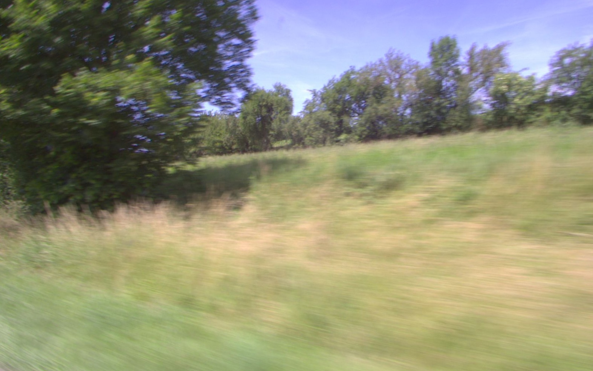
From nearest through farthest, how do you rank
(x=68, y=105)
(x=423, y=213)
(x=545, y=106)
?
(x=423, y=213) → (x=68, y=105) → (x=545, y=106)

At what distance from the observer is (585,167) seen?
6699mm

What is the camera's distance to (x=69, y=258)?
22.9 ft

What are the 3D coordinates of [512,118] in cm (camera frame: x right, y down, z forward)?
(1454, -434, 2424)

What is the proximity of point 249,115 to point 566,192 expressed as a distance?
3717 cm

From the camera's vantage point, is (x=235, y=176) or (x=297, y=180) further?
(x=235, y=176)

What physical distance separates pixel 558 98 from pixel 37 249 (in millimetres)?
27012

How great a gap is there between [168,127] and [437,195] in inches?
247

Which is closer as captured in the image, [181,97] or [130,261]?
[130,261]

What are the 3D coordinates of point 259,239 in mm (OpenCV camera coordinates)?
(-582, 834, 5955)

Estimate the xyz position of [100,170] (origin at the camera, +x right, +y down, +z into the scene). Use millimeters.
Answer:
(-5707, -419, 11119)

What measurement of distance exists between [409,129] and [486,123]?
6.50 metres

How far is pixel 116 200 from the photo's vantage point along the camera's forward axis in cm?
1200

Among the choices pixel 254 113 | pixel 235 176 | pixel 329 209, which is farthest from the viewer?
pixel 254 113

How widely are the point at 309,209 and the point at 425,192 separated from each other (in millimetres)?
2791

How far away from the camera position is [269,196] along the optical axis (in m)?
10.8

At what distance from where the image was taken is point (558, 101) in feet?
76.0

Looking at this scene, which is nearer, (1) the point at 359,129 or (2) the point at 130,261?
(2) the point at 130,261

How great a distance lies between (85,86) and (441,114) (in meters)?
25.0

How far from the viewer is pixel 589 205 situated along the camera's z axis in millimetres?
6011

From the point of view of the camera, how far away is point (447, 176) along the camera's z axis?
8227 millimetres

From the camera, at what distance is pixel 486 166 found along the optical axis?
325 inches

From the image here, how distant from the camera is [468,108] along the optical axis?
25267 mm
